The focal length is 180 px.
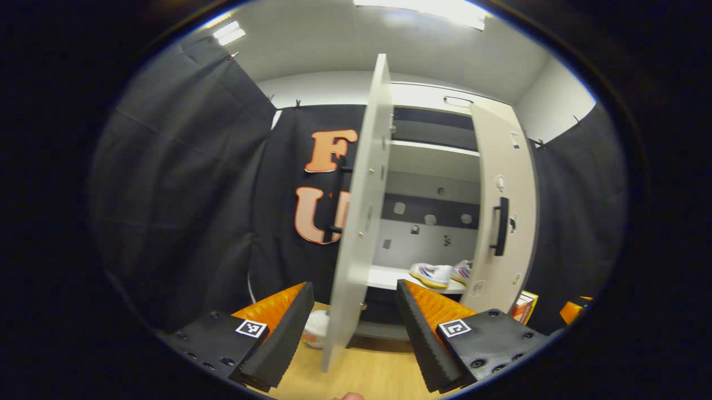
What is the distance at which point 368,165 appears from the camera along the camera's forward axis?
22.6 centimetres

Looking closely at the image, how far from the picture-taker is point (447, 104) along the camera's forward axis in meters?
0.469

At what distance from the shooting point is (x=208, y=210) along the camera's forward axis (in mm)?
594

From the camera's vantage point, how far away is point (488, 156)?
36.7 centimetres

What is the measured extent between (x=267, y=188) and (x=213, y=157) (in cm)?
39.2

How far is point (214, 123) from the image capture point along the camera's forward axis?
544mm

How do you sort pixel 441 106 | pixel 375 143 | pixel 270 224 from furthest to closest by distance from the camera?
pixel 270 224 → pixel 441 106 → pixel 375 143

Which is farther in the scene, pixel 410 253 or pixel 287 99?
pixel 287 99

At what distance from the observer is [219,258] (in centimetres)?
63.8

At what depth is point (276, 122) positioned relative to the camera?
3.477 ft

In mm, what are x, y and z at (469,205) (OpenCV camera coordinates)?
(486, 26, 662)

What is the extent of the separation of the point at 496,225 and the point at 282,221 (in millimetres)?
992

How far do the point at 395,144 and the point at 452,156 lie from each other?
0.195 meters

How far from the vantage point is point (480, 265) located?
324 millimetres

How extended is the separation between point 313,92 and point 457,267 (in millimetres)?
1591

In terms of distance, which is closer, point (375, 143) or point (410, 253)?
point (375, 143)

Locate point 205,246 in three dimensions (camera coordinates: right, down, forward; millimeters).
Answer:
(-667, 232, 563)
